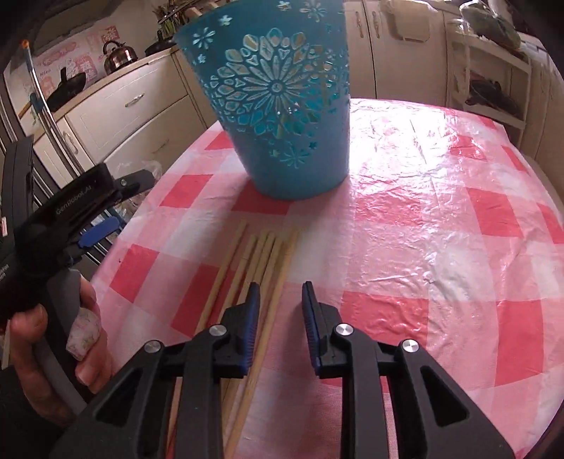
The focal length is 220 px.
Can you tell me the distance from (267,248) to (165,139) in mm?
1269

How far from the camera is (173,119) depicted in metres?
1.066

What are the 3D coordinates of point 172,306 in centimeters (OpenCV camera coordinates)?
(-8.4, 5.3, 14.5)

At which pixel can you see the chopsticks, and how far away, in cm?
[263, 254], 15.7 cm

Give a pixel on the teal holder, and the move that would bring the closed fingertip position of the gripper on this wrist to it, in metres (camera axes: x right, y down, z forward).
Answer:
(282,106), offset (-0.001, -0.115, -0.014)

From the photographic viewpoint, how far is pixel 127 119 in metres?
0.783

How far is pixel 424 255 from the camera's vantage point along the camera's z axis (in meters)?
0.124

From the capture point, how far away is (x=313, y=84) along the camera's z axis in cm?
10.6

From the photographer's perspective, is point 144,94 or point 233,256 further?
point 144,94

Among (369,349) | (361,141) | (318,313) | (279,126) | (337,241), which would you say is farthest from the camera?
(361,141)

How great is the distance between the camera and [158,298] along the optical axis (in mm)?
151

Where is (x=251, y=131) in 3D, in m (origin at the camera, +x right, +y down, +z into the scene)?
(-0.021, -0.071, 0.134)

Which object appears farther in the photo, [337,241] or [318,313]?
[337,241]

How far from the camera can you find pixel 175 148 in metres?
1.145

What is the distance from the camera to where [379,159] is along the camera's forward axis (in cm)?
19.5

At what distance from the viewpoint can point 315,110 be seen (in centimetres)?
12.1

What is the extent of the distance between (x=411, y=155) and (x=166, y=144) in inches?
50.92

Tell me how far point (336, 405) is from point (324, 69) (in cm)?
18.8

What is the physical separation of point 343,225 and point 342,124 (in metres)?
0.077
